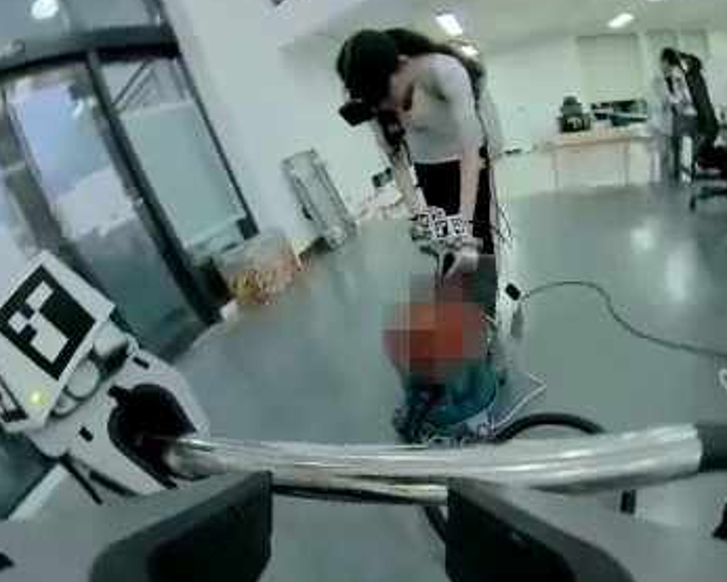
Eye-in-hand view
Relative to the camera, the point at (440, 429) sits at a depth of 3 ft.
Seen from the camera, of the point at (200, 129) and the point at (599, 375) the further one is the point at (200, 129).
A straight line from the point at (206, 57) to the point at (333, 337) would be 9 ft long.
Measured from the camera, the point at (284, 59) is 11 ft away.
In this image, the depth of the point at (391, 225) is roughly 12 ft.
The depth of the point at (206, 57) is 8 ft.
